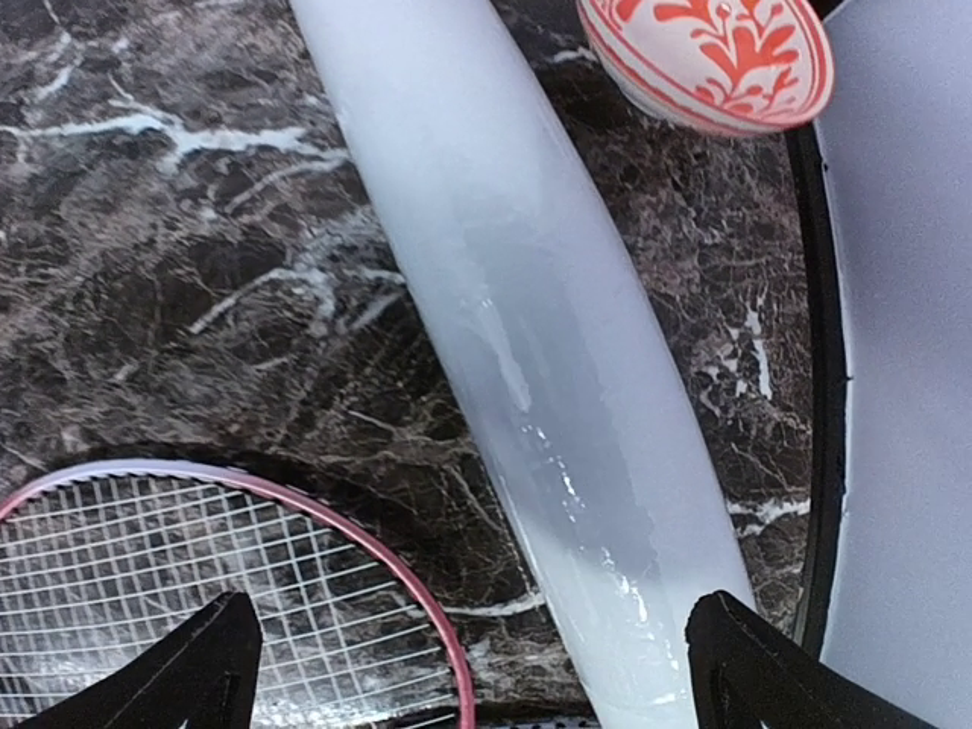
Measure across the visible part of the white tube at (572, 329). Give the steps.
True size ≈ 5.9 cm
Edge pixels: (451, 381), (645, 298)
Size in pixels = √((645 − 451)² + (381 − 298)²) = 211 px
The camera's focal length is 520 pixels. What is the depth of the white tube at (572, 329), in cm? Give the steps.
Depth = focal length × true size / size in pixels = 520 × 5.9 / 211 = 14.5 cm
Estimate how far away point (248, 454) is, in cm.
17.4
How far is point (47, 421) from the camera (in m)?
0.16
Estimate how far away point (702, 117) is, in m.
0.15
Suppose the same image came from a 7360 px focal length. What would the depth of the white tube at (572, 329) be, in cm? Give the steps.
Depth = focal length × true size / size in pixels = 7360 × 5.9 / 211 = 205.8 cm
